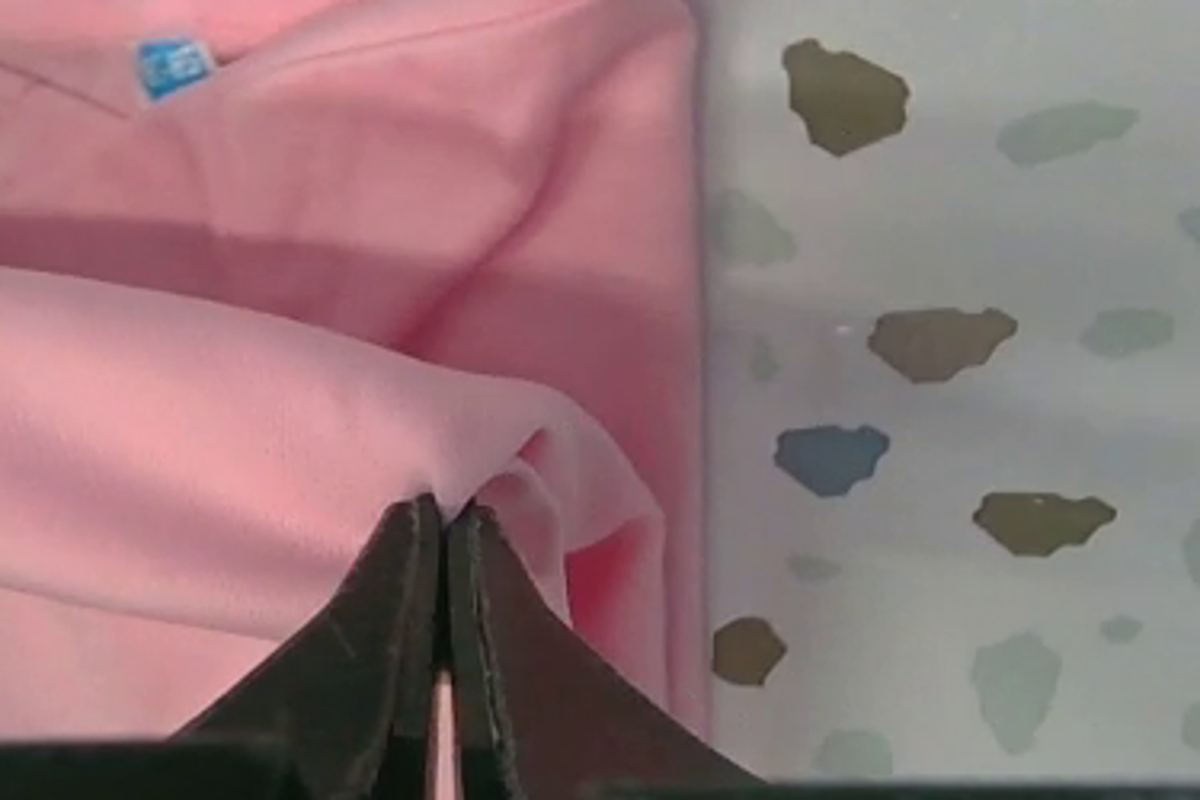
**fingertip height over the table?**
around 0.075 metres

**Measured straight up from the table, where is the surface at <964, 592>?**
around 0.000 metres

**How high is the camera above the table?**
around 0.185 metres

